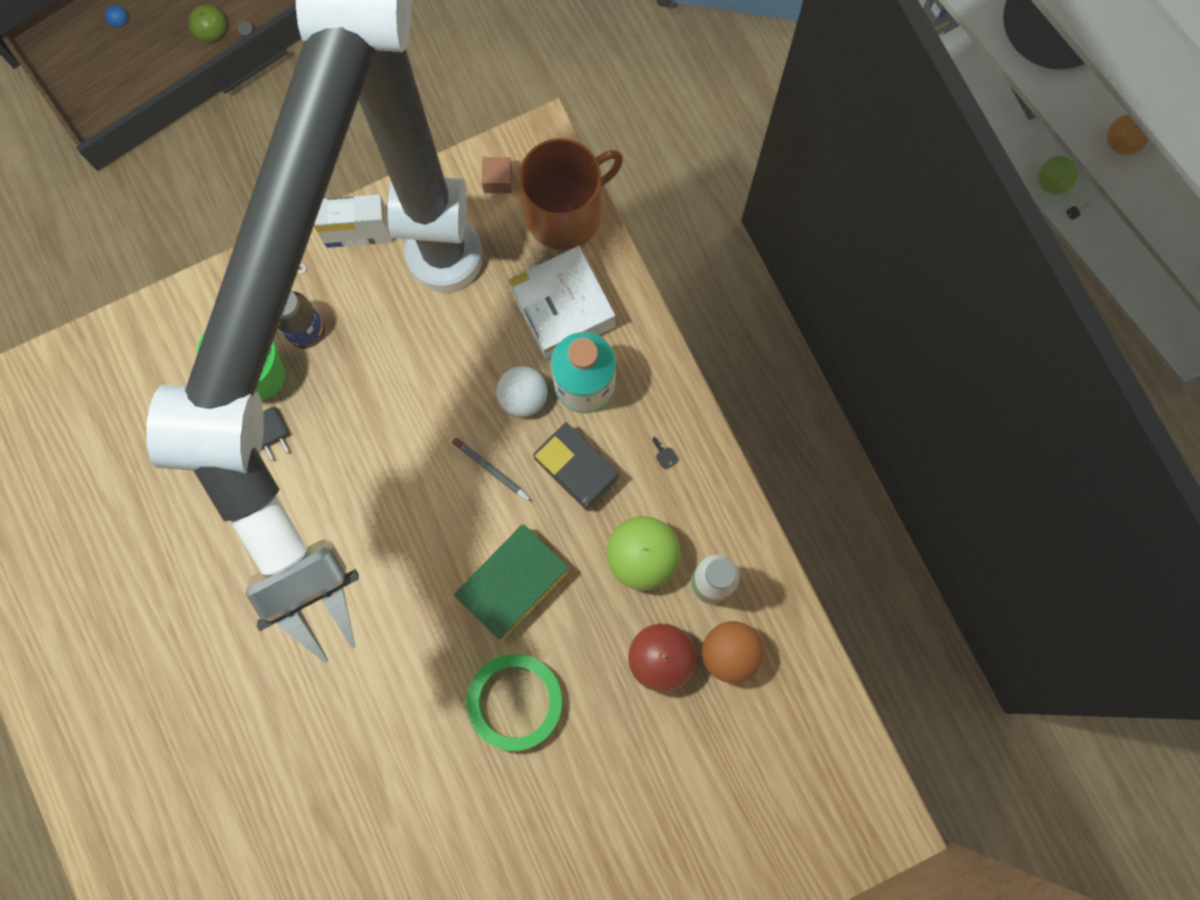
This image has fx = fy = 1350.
Operator: I want to know how far the spot at pixel x=1185, y=54 is from the ball at x=733, y=652. In m, please. Answer in JSON.
Robot: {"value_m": 1.28}
Operator: Which object has the greater depth, the bottle at x=714, y=579 or the spot at pixel x=1185, y=54? Answer in JSON.
Robot: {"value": "spot at pixel x=1185, y=54"}
Operator: So is the spot at pixel x=18, y=421 further from the camera than 1 metre, would you say? Answer in JSON.
Robot: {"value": true}
Operator: Estimate the true distance between the box at x=353, y=221 and the spot at pixel x=18, y=421. In m, please. Answer in JSON.
Robot: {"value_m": 0.45}
Operator: Judge whether the spot at pixel x=1062, y=782 lies more than 5 metres away from the camera. Answer in JSON.
Robot: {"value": false}
Operator: In this picture, how far from the camera is the box at x=353, y=221? In m, please. Answer in JSON.
Robot: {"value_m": 1.50}
Operator: Tell me the distance from the camera to the key at x=665, y=455. In m, please. Answer in JSON.
Robot: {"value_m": 1.53}
